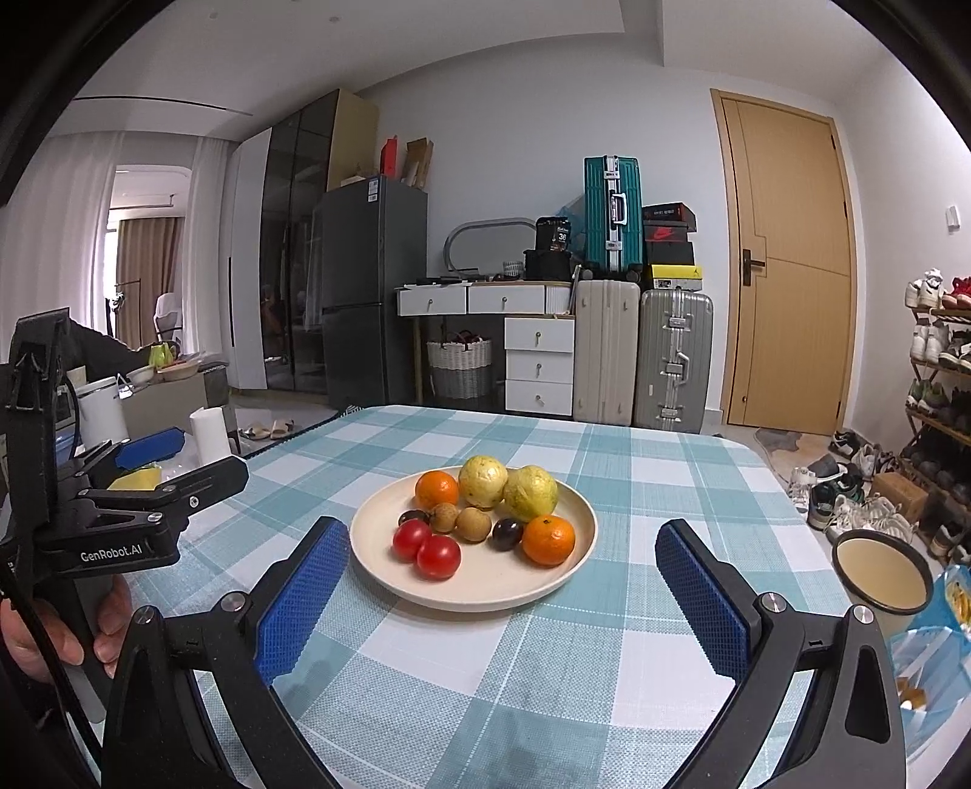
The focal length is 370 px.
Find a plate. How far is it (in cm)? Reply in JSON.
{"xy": [493, 579], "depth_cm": 25.2}
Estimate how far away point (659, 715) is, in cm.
13.6
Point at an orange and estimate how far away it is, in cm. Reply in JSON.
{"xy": [547, 538], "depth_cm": 25.5}
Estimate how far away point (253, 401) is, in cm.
249.9
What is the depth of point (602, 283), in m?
1.564
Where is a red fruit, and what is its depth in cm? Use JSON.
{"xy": [412, 532], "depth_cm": 26.5}
